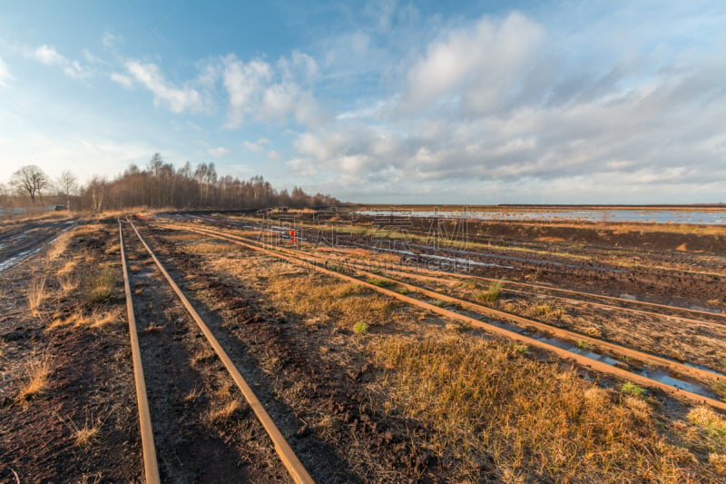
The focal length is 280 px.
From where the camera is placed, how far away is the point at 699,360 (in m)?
5.45

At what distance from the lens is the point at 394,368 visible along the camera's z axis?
16.6 feet

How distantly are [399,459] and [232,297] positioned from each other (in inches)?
267

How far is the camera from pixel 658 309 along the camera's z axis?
333 inches

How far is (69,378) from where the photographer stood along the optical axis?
441cm

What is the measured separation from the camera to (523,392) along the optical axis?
430 cm

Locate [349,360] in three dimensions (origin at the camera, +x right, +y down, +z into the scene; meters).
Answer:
(-0.25, 2.22, 5.32)

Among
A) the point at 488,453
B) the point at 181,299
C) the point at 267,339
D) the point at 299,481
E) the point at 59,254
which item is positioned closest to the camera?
the point at 299,481

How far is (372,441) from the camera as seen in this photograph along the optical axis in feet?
10.9

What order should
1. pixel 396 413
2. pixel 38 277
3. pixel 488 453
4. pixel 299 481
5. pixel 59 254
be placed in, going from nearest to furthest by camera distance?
pixel 299 481 < pixel 488 453 < pixel 396 413 < pixel 38 277 < pixel 59 254

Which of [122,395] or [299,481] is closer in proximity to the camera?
[299,481]

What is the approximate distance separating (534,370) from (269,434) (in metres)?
4.40

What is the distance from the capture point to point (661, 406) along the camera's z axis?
13.6 feet

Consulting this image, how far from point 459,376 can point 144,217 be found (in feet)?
195

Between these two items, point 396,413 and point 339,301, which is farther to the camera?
point 339,301

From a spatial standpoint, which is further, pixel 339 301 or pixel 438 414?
pixel 339 301

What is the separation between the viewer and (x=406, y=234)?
2998 centimetres

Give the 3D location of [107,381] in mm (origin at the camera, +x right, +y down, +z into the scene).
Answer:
(-3956, 2164, 4371)

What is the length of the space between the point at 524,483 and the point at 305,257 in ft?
43.4

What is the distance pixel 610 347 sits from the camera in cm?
584

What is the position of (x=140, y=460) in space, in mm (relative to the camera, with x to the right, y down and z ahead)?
(-2365, 2321, 2996)

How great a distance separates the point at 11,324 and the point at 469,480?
378 inches

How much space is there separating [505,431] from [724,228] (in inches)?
1682
